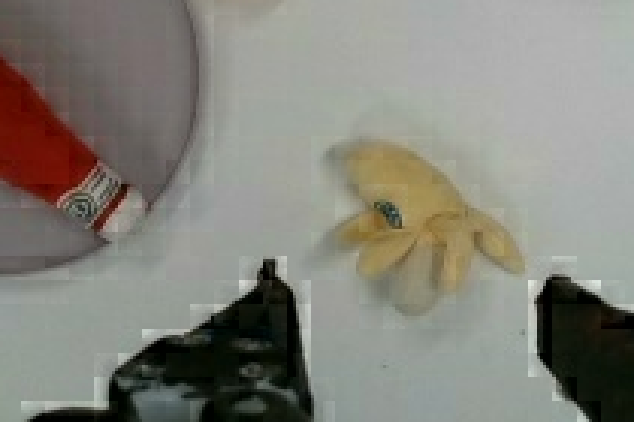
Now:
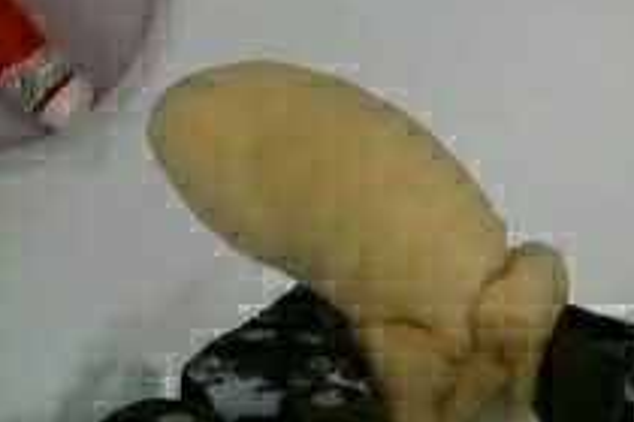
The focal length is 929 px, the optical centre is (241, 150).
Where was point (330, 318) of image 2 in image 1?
on the gripper
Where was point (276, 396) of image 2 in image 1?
on the gripper
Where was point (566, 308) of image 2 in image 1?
on the gripper
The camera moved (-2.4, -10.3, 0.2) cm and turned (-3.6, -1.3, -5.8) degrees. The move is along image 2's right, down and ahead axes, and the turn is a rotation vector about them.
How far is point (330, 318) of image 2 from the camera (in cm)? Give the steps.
Same point in image 1: it moves with the camera, so can't triangulate
Depth by eye ~ 14.2 cm
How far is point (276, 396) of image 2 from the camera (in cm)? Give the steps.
Same point in image 1: it moves with the camera, so can't triangulate
Depth by eye ~ 11.7 cm
